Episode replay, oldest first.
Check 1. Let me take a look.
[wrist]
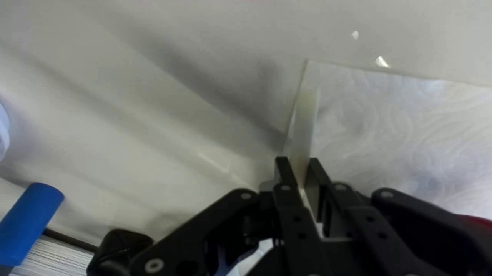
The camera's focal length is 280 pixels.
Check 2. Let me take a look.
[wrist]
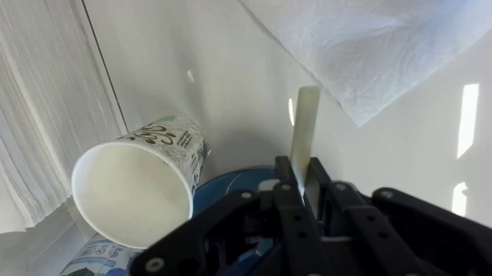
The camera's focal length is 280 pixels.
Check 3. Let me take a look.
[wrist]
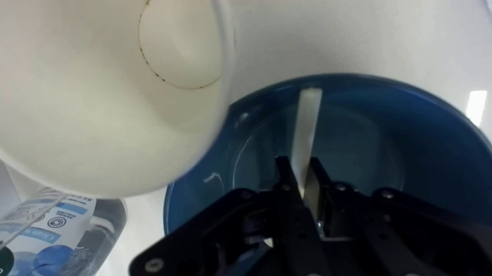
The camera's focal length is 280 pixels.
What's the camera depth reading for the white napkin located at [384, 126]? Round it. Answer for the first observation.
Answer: 16 centimeters, roughly.
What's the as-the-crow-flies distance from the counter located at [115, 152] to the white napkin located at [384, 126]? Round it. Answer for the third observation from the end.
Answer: It comes to 18 centimeters.
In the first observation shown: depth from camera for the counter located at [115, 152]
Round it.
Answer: 21 centimeters, roughly.
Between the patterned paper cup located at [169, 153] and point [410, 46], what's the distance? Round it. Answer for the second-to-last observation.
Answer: 23 centimeters or so.
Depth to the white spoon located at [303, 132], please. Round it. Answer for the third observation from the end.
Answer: It's about 16 centimeters away.
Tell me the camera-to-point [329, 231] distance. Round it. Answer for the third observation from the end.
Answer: Point [329, 231] sits about 13 centimeters away.
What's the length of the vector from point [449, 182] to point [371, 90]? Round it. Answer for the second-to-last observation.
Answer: Estimated: 13 centimeters.
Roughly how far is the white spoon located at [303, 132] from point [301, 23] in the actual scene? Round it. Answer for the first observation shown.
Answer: About 6 centimeters.
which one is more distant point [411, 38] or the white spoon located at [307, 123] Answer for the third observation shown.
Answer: Point [411, 38] is more distant.
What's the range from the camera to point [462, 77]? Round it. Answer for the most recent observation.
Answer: I'd say 18 centimeters.
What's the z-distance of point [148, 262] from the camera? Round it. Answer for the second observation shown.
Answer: About 8 centimeters.
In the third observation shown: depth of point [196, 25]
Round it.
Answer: Approximately 18 centimeters.
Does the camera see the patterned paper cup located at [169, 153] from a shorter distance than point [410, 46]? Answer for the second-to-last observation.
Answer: yep
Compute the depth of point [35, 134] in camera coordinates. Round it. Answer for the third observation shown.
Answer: 10 centimeters, roughly.
